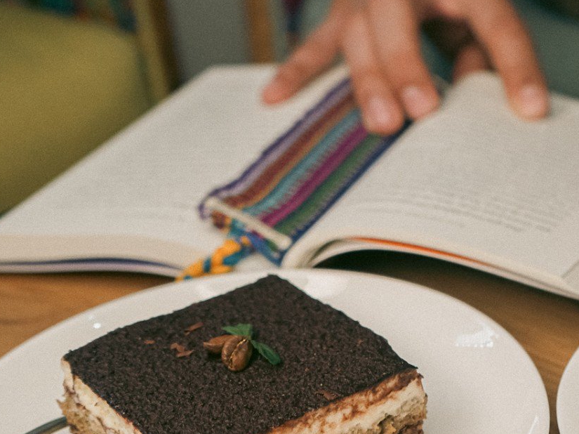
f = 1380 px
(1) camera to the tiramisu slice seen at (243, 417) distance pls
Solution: Depth: 36.9 cm.
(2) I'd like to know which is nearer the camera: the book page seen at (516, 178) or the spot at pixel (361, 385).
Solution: The spot at pixel (361, 385) is closer.
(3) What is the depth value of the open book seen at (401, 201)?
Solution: It's 51.6 cm away.
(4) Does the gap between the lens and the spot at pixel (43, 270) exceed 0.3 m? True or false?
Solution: True.
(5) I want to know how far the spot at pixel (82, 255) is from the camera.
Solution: Estimated at 52.8 cm.
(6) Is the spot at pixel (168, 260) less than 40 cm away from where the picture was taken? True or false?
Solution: False.
